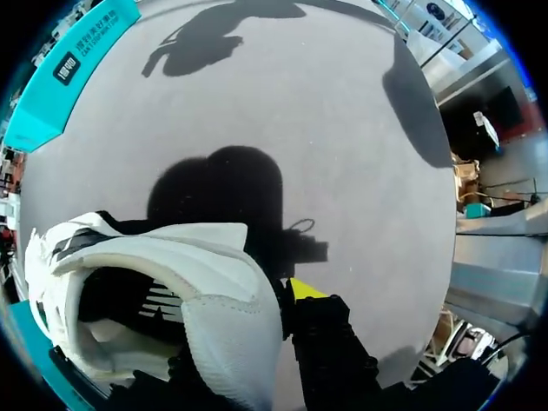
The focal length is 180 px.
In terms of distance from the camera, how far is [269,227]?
14.6 centimetres

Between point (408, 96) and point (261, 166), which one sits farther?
point (408, 96)

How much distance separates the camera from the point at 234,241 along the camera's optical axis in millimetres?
109

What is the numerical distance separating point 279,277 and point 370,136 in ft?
0.534

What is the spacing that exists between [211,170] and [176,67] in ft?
0.506

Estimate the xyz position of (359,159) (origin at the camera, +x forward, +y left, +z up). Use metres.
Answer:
(0.158, -0.081, 0.044)

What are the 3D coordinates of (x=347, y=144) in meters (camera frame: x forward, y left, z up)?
(0.158, -0.070, 0.058)

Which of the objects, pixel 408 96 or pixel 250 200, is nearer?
pixel 250 200

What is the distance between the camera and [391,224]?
156 millimetres

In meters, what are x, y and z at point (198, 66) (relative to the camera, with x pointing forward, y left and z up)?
(0.154, 0.087, 0.161)

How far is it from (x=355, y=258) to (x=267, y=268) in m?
0.080

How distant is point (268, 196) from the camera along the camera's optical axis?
0.485 ft

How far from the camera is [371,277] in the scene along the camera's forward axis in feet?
0.491

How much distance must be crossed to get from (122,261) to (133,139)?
0.145m

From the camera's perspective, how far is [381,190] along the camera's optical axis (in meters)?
0.158

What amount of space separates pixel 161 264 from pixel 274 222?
9.6 cm

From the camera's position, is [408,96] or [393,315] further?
[408,96]

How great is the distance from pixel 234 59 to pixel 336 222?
20.7 centimetres

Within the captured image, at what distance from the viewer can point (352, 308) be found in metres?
0.145

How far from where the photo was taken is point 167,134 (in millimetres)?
145

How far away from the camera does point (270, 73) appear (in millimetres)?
159
